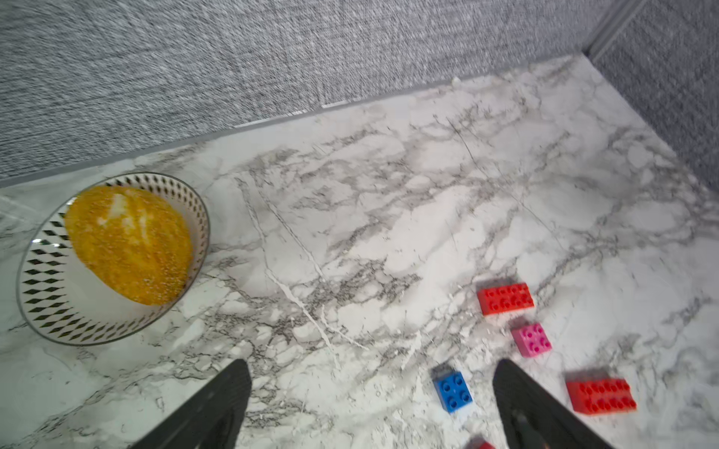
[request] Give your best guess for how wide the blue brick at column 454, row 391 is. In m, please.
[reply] 0.033 m.
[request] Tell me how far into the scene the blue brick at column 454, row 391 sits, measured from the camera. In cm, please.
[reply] 28.4 cm.
